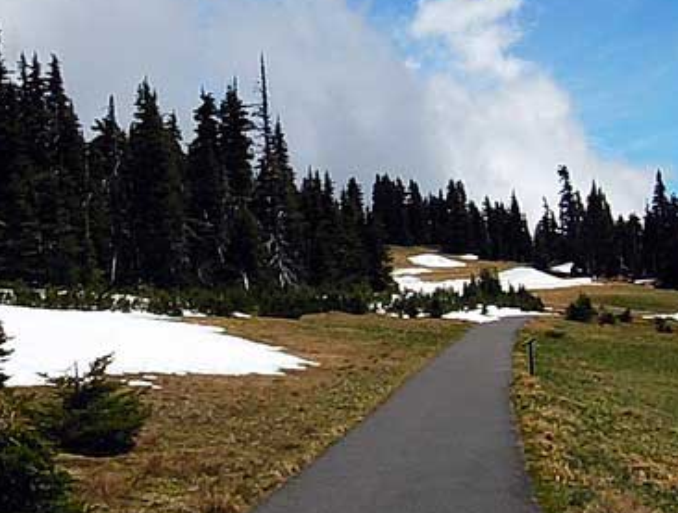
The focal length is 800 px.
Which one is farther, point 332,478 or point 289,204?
point 289,204

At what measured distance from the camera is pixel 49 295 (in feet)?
128

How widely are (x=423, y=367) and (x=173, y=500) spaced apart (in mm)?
20825

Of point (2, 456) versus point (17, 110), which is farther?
point (17, 110)

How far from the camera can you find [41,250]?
184 ft

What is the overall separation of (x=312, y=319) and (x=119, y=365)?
27.6m

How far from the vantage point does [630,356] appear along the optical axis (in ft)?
133

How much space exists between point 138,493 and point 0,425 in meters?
3.22

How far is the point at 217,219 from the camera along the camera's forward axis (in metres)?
70.7

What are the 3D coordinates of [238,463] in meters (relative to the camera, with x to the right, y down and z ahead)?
(-1.78, 3.62, 13.85)

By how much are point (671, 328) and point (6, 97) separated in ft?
181

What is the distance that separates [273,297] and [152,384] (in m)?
30.5

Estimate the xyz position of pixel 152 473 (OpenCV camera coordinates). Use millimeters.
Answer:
(-3165, 3674, 13355)

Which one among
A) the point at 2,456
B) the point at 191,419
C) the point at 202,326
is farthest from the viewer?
the point at 202,326

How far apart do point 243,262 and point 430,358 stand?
1307 inches

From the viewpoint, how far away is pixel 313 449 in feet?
49.4

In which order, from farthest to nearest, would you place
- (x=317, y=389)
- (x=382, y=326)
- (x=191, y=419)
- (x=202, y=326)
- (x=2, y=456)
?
(x=382, y=326) > (x=202, y=326) > (x=317, y=389) > (x=191, y=419) > (x=2, y=456)

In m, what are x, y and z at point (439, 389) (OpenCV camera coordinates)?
(3.00, 4.05, 24.50)

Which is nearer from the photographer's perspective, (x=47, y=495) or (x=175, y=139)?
(x=47, y=495)

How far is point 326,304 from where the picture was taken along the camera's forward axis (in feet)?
192

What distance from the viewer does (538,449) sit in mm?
15284

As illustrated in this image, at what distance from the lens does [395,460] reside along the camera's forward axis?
1429 cm

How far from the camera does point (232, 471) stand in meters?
13.3
